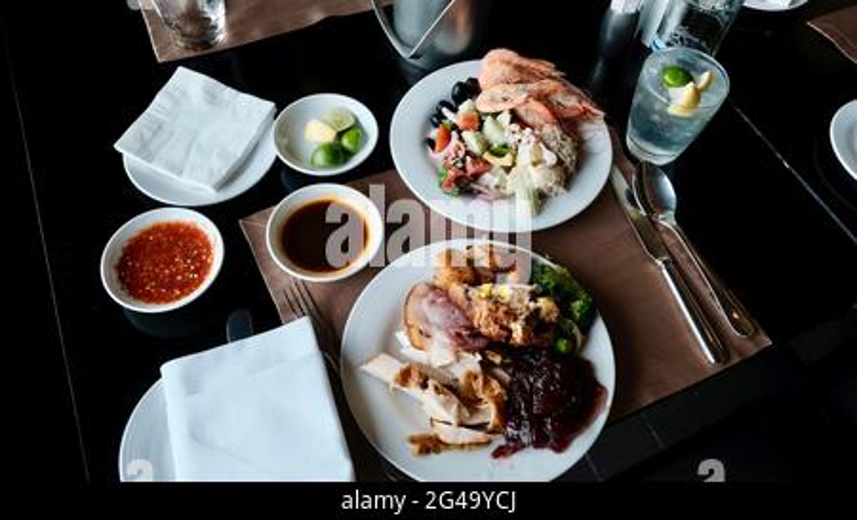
Prompt: What depth would a depth sensor at the camera report for the white paper napkin at (256,412) in cm? Answer in JSON.
Response: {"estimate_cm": 76.9}

Prompt: Of the point at (99,162) and the white dinner plate at (410,418), which lies nearer to the camera? Answer in JSON.
Response: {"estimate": "white dinner plate at (410,418)"}

Prompt: What depth would a depth sensor at the camera report for the white plate with sliced meat at (471,368) in cm? Answer in JSON.
Response: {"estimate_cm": 80.8}

Prompt: Quick one: depth of the point at (164,300) in cm? Answer in JSON.
Response: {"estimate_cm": 85.5}

Prompt: How far away does the silver knife sit from the point where this was shot in cm? Answer in JSON.
Response: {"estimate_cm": 91.0}

Prompt: Find the depth of the brown placemat at (595,267). (in cm) Answer in JSON.
Response: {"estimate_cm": 91.8}

Prompt: Say how far the silver knife at (669,273) is from the white dinner plate at (410,418). (in cm) Answer in JSON.
Response: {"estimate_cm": 31.2}

